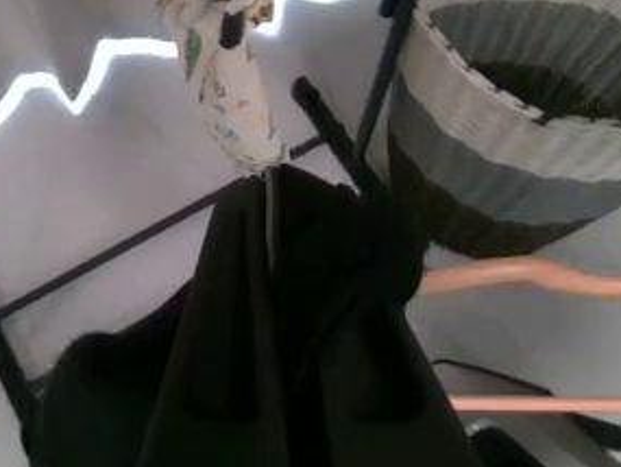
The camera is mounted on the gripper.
The photo places point (90, 40) at a depth of 1.4 m.
The photo places point (83, 302) at a depth of 1.2 m.
The photo places point (14, 238) at a depth of 1.2 m.
The photo places point (362, 18) at a depth of 1.5 m.
The photo places point (502, 225) at a depth of 1.2 m.
The photo places point (563, 317) at a depth of 1.3 m.
The estimated depth of point (16, 454) from the camera is 1.1 m.
